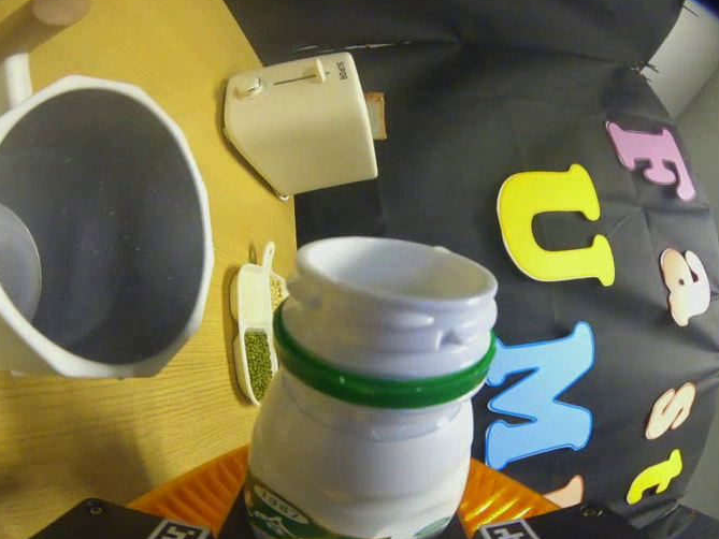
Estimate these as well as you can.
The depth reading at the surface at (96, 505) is five centimetres.
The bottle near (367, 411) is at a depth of six centimetres.
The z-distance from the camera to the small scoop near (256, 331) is thirty-five centimetres.
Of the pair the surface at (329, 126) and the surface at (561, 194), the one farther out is the surface at (561, 194).
